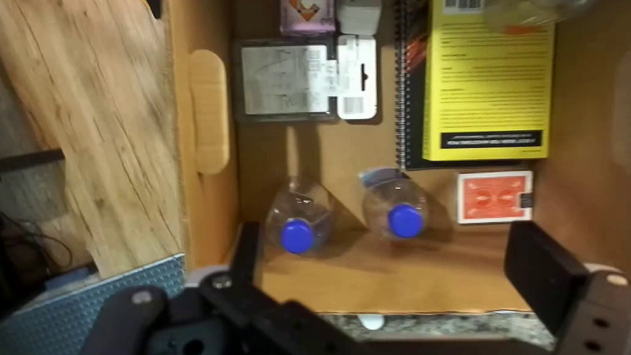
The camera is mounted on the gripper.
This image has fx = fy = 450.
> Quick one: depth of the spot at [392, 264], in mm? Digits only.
446
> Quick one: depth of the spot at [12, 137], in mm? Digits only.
1411
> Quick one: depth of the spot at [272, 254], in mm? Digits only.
472
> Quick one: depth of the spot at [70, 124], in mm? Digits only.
1396
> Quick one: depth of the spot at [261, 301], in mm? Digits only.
105
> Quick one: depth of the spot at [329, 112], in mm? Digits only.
559
